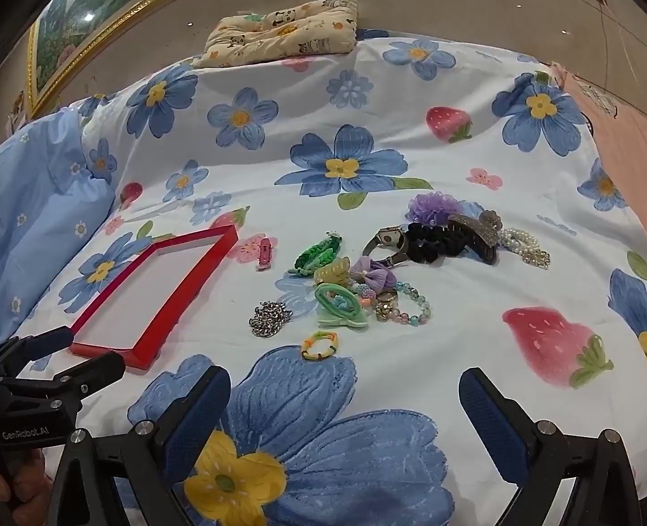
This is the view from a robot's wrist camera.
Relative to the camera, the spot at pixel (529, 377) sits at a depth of 15.5 cm.
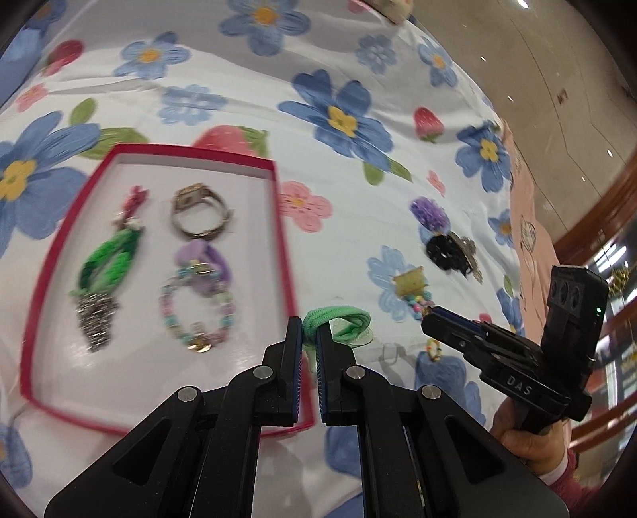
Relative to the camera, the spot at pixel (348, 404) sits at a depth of 6.8 cm.
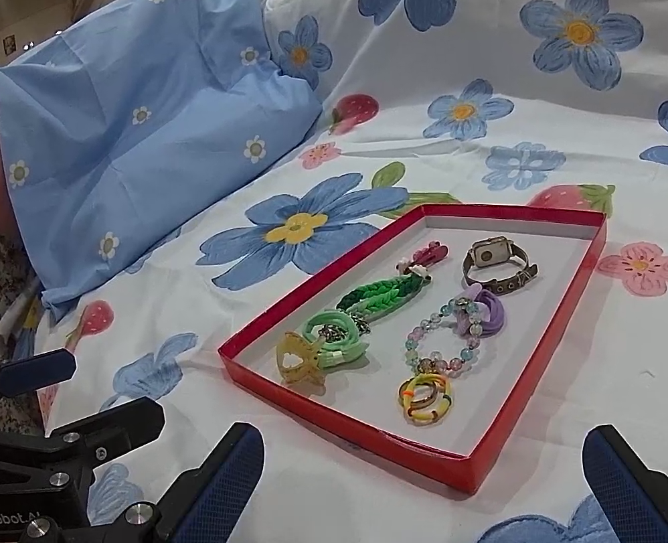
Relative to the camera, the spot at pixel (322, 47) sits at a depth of 76.8 cm.
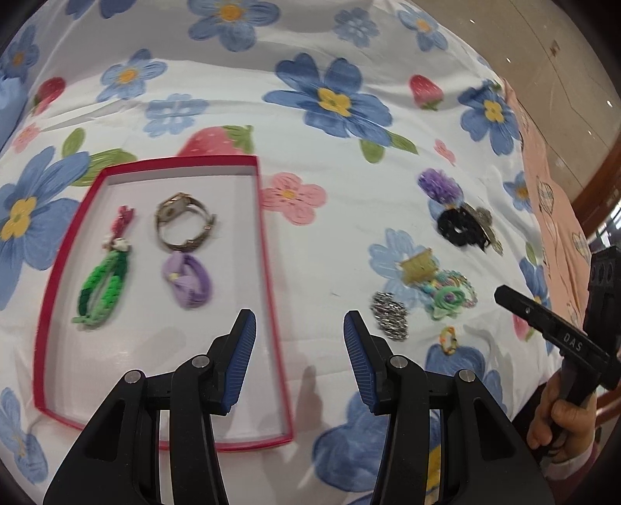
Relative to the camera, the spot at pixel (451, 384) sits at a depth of 6.1 cm.
